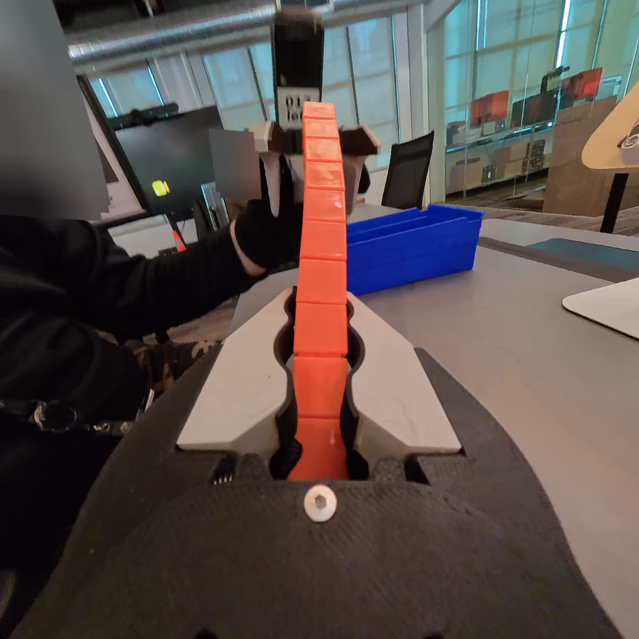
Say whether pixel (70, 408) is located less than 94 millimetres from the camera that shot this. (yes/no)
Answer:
no
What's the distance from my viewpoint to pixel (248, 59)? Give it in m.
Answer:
4.072 metres
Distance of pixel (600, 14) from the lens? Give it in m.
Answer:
3.858 metres
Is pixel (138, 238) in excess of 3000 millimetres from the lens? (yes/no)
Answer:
yes
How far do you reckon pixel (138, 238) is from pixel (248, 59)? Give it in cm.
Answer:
327.9 centimetres
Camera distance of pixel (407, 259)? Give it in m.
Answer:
0.485 metres
